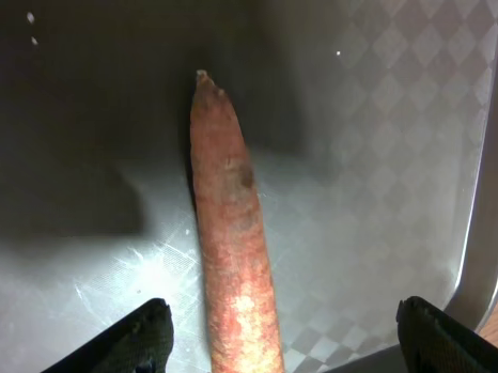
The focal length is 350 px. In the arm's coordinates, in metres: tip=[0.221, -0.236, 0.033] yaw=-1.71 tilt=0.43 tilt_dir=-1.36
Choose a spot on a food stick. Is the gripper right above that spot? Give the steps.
Food stick: pixel (232, 235)
Going straight down, the gripper lands at: (256, 281)
Error right in the picture ≈ -0.007 m
Error up in the picture ≈ 0.017 m
Picture right, in the arm's axes = (cos(yaw), sin(yaw)) = (cos(-1.71), sin(-1.71)) = (-0.139, -0.990)
Picture up, in the arm's axes = (-sin(yaw), cos(yaw)) = (0.990, -0.139)
Move = error right × picture right + error up × picture up = -0.007 × (-0.139, -0.990) + 0.017 × (0.990, -0.139) = (0.018, 0.005) m
Target = tip + move = (0.221, -0.236) + (0.018, 0.005) = (0.239, -0.231) m
Length of the move = √(0.018² + 0.005²) = 0.019 m
Lined up (within 0.02 m)? 0.019 < 0.02, so yes
